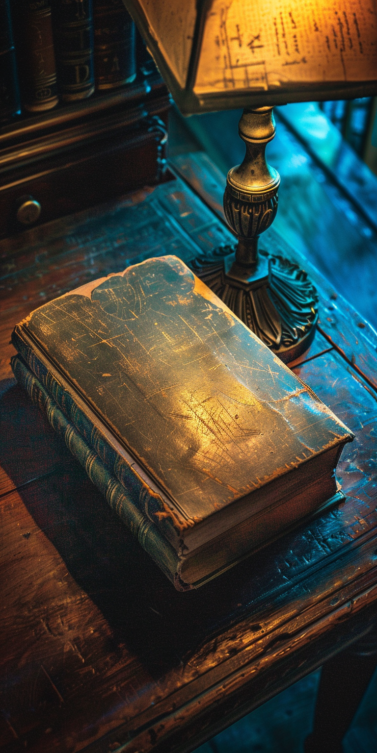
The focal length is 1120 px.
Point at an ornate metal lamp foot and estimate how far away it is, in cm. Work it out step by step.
Pixel: (263, 272)
Edges: (245, 109), (285, 362)
Span in the image = sqrt((285 - 245)**2 + (362 - 109)**2) = 256 px
Real span ~ 21.4 cm
Distance from the camera = focal length * real span / span in the image = 1120 * 21.4 / 256 = 93.6 cm
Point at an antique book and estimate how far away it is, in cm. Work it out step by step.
Pixel: (178, 415)
Edges: (58, 298), (290, 527)
Span in the image = sqrt((290 - 58)**2 + (527 - 298)**2) = 326 px
Real span ~ 23.6 cm
Distance from the camera = focal length * real span / span in the image = 1120 * 23.6 / 326 = 81.1 cm
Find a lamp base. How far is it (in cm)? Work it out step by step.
Pixel: (264, 297)
Edges: (207, 254), (313, 337)
Span in the image = sqrt((313 - 207)**2 + (337 - 254)**2) = 135 px
Real span ~ 11.3 cm
Distance from the camera = focal length * real span / span in the image = 1120 * 11.3 / 135 = 93.7 cm
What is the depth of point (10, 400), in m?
0.907
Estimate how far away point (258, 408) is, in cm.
80.7
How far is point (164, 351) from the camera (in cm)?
83.7
